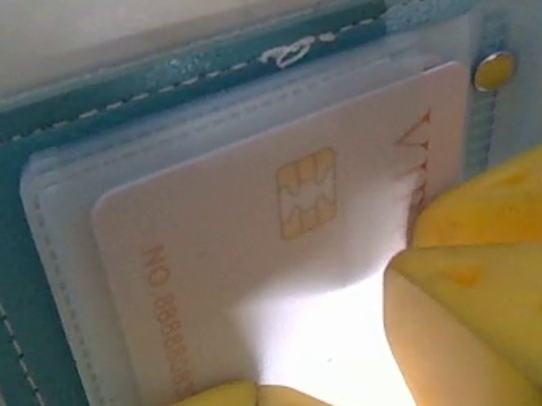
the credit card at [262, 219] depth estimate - 0.079 meters
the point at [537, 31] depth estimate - 0.092 meters
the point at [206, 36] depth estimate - 0.070 meters
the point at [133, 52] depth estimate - 0.066 meters
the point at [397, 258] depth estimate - 0.089 meters
